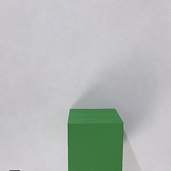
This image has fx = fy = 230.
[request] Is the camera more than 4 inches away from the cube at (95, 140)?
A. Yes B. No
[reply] A. Yes
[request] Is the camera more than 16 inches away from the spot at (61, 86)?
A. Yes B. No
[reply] B. No
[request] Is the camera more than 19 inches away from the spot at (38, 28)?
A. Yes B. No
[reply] B. No
